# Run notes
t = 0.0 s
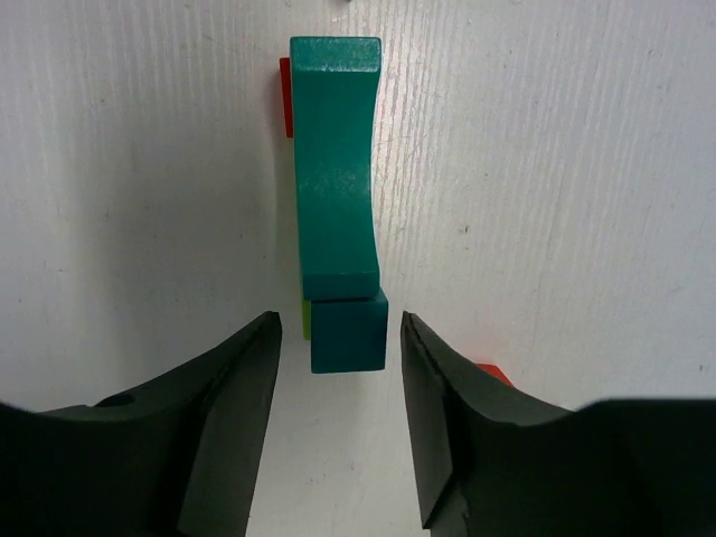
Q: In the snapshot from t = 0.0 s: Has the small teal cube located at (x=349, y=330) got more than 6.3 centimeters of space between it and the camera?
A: Yes
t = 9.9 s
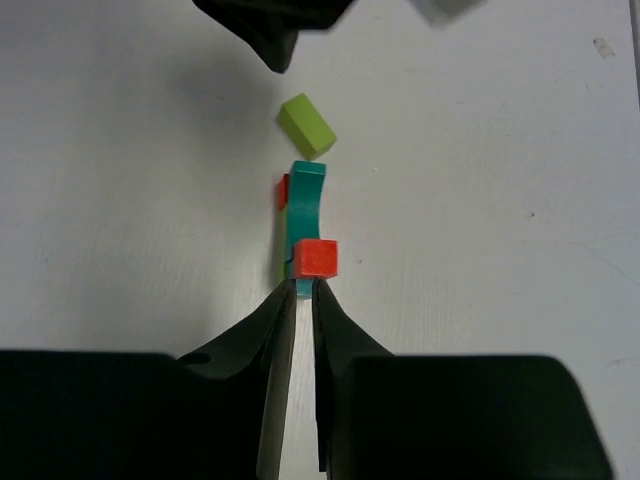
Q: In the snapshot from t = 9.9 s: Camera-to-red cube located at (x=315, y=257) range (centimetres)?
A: The picture puts the red cube located at (x=315, y=257) at a depth of 25.8 centimeters.
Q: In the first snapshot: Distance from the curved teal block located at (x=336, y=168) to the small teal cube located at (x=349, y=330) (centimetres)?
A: Measured point to point, the small teal cube located at (x=349, y=330) and the curved teal block located at (x=336, y=168) are 5.1 centimeters apart.
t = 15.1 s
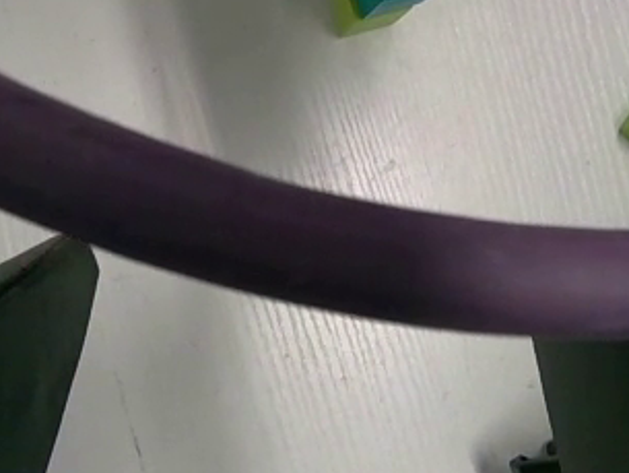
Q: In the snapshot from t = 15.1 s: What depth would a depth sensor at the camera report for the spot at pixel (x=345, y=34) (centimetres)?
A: From the lens, the spot at pixel (x=345, y=34) is about 31.9 centimeters away.
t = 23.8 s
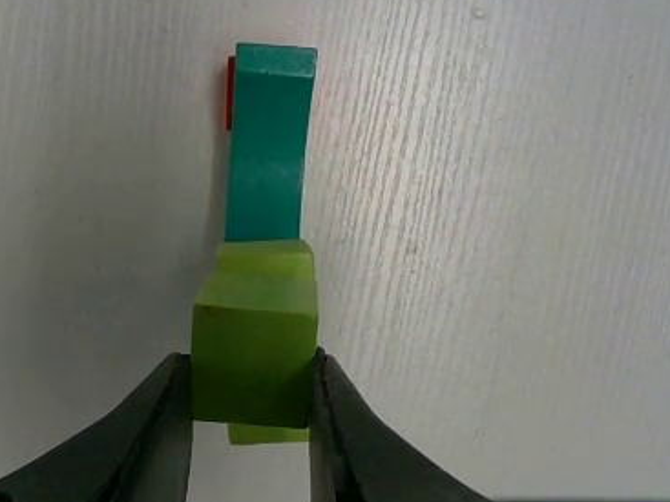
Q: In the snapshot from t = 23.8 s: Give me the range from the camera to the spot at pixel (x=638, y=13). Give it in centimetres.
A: By my estimate, the spot at pixel (x=638, y=13) is 27.6 centimeters from the camera.
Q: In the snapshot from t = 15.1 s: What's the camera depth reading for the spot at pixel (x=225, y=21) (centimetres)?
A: The camera's distance to the spot at pixel (x=225, y=21) comes out to 31.3 centimeters.
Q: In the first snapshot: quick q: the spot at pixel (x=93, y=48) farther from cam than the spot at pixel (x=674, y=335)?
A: No
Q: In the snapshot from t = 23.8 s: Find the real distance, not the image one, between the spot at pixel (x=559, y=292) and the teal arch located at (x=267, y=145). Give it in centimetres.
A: distance from the spot at pixel (x=559, y=292) to the teal arch located at (x=267, y=145) is roughly 13.5 centimeters
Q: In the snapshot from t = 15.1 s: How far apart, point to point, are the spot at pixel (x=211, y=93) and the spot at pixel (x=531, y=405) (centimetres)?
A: Measured in 3D, the distance from the spot at pixel (x=211, y=93) to the spot at pixel (x=531, y=405) is 18.1 centimeters.
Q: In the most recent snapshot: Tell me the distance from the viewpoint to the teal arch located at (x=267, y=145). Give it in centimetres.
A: The z-distance from the camera to the teal arch located at (x=267, y=145) is 22.8 centimeters.
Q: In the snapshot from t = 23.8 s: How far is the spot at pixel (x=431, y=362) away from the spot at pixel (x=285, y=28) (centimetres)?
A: The distance from the spot at pixel (x=431, y=362) to the spot at pixel (x=285, y=28) is 14.0 centimeters.
